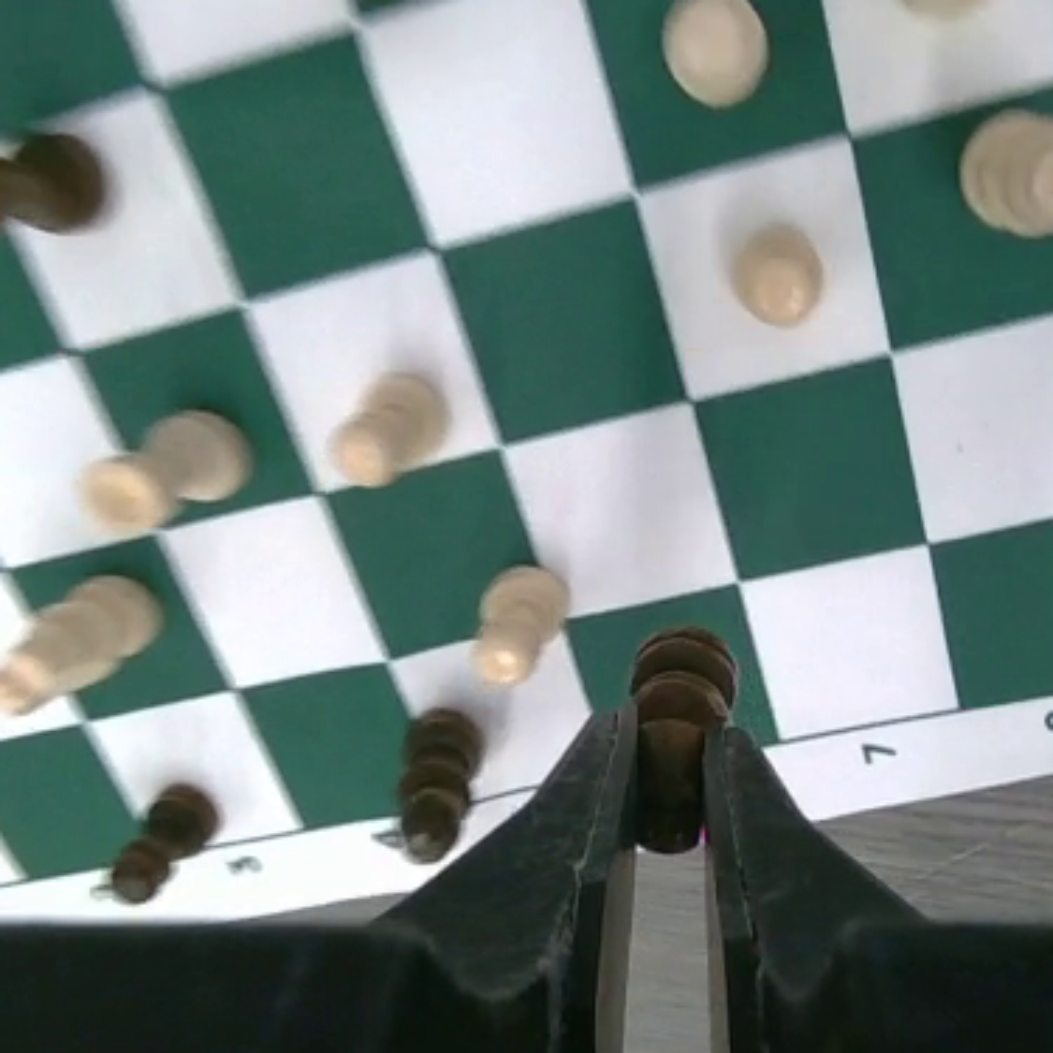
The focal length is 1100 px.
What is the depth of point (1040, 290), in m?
0.19
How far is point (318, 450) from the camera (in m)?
0.21
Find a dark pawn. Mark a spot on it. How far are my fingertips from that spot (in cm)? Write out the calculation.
Where the fingertips would meet: at (668, 749), depth: about 14.9 cm
Dark pawn: at (183, 821), depth: about 23.8 cm
Ahead = object depth - fingertip depth = 23.8 - 14.9 = 8.9 cm
Right of the fingertips: about -10.7 cm
Down from the fingertips: about 2.7 cm
Straight-line distance = sqrt(ahead^2 + right^2 + down^2) = sqrt(8.9^2 + (-10.7)^2 + 2.7^2) = 14.2 cm
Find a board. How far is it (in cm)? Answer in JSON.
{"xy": [944, 504], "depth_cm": 20.6}
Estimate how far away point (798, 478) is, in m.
0.21
